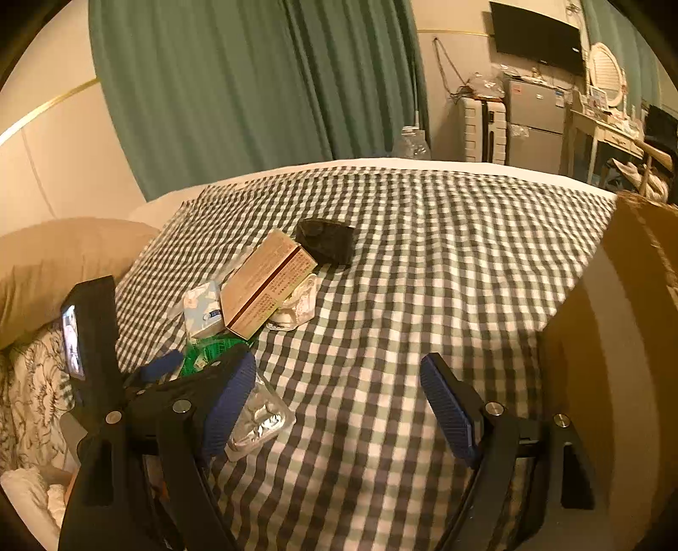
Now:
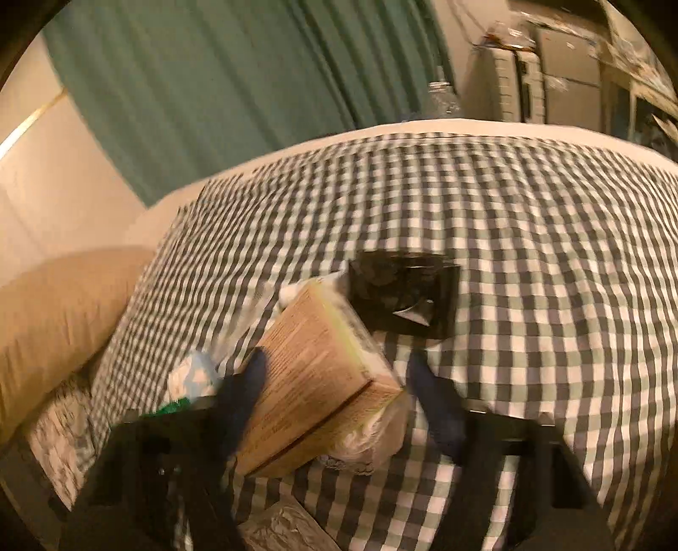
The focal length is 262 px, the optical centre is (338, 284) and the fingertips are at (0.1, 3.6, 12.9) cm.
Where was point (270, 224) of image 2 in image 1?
[254, 216]
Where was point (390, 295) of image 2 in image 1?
[317, 241]
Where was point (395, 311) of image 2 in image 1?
[319, 250]
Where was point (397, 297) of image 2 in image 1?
[321, 243]
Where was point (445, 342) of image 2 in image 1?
[346, 270]
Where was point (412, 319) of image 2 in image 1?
[327, 255]
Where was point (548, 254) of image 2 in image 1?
[420, 232]
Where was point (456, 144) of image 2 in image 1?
[381, 174]
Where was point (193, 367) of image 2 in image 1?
[208, 288]
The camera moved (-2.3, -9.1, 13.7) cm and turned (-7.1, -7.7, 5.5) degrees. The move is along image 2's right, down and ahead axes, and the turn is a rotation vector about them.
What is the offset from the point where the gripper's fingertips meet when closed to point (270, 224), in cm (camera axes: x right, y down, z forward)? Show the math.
Match in image 1: (254, 216)
Lens distortion: too large to triangulate
Depth by eye ≈ 28.4 cm
Right of the camera ≈ -7.7 cm
Down from the camera ≈ -6.7 cm
Offset = (right, down, depth) - fingertips = (-7.7, -6.7, 28.4) - (0.1, 3.6, 12.9) = (-7.8, -10.3, 15.5) cm
Between the fingers? no
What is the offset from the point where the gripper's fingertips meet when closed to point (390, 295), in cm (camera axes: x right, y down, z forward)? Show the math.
Match in image 1: (317, 241)
Lens distortion: small
Corrected for the turn = (317, 241) rotated by (7.1, 7.7, -5.5) degrees = (346, 208)
Shift in y = 208 - 295 = -87 px
Pixels from centre = 208 - 284 = -76 px
Depth = (focal length × move down - pixels from centre × move ahead) / shift = (262 × (-9.1) - (-76) × 13.7) / (-87) = (-2384.2 - (-1041.2)) / (-87) = -1343 / (-87) = 15.4 cm
Right of the camera = (x - centre x) × depth / focal length = (390 - 338) × 15.4 / 262 = 3.1 cm
Down from the camera = (y - centre y) × depth / focal length = (295 - 284) × 15.4 / 262 = 0.6 cm
Offset = (right, down, depth) - fingertips = (3.1, 0.6, 15.4) - (0.1, 3.6, 12.9) = (3.0, -3.0, 2.5) cm
Between the fingers? no
